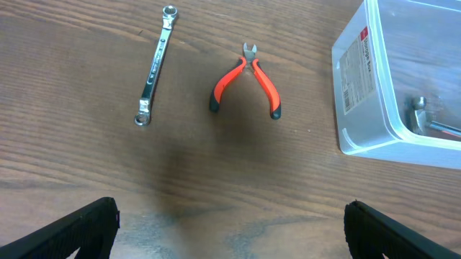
The along-axis distance from the fingertips to the pliers works out to 9.5 in.
For the fingers to line up with the white label, the hand should shift 4.9 in right.
The distance from the fingertips to the wrench at (x=141, y=121) is 7.5 in.
The axial distance from the jaws to the container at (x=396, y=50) is 11.5 in.
